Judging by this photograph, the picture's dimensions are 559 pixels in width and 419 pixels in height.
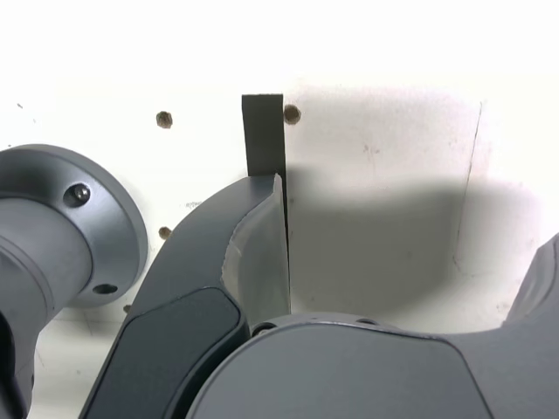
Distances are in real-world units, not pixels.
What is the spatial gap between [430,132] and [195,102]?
0.11 metres

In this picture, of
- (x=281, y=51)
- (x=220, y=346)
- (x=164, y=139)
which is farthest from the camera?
(x=164, y=139)

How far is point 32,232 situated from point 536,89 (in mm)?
239

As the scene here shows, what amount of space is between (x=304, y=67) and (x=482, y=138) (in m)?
0.09

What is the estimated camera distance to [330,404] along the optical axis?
50mm

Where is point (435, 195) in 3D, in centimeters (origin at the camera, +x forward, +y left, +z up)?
(17.5, -8.2, 0.7)

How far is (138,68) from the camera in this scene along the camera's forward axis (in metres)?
0.16

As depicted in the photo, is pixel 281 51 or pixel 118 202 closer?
pixel 281 51

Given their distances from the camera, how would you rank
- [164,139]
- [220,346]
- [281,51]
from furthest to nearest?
[164,139] → [281,51] → [220,346]

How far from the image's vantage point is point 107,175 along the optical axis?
0.606ft

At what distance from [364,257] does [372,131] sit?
7.2 cm

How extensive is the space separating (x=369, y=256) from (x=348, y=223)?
24 mm

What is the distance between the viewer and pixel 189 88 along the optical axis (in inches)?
6.46

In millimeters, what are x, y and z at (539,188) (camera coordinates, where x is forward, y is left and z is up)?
(168, -131, 10)

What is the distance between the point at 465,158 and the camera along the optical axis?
165 mm

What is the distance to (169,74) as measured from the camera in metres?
0.16

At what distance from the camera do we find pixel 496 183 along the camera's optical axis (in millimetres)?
169

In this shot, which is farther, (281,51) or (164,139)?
(164,139)

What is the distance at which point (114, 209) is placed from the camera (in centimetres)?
18.4

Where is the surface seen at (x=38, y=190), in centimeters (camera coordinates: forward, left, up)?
(17.3, 12.2, 1.0)

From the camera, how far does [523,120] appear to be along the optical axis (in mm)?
155

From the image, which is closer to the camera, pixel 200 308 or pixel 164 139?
pixel 200 308

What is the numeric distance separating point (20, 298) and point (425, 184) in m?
0.19
